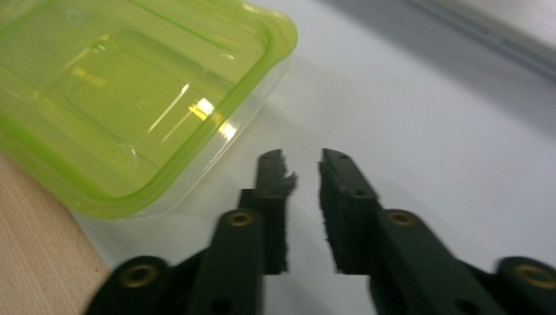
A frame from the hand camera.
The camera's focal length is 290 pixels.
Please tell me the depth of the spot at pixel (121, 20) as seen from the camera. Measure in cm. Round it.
About 20 centimeters.
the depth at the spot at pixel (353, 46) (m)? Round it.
About 0.19 meters.
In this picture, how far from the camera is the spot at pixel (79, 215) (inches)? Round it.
About 6 inches.
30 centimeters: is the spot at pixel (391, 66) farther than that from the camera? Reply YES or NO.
NO.
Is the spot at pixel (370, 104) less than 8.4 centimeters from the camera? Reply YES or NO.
NO.
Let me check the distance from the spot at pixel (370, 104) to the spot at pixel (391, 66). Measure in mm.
About 33 millimeters.
